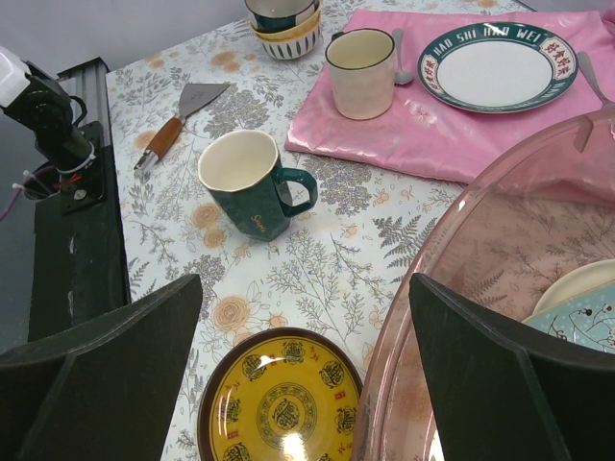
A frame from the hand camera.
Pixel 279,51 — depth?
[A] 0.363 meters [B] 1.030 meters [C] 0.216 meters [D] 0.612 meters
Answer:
D
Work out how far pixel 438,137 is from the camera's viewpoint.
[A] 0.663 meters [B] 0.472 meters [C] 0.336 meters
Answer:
B
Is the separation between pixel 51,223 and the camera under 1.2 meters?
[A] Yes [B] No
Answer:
A
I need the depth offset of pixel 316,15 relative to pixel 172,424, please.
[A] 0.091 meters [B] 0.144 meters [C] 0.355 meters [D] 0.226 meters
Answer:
D
